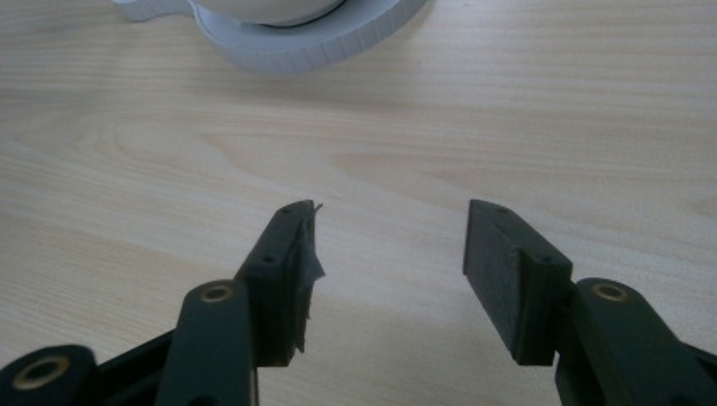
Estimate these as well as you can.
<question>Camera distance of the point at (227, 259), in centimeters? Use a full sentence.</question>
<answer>The point at (227, 259) is at a depth of 17.1 cm.</answer>
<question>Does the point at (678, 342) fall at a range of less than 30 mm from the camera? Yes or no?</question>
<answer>No.</answer>
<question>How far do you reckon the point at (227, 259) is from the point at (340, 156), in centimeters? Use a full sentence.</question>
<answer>The point at (227, 259) and the point at (340, 156) sit about 7.2 cm from each other.</answer>
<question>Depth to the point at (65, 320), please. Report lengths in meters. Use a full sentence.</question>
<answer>The distance from the camera to the point at (65, 320) is 0.178 m.</answer>
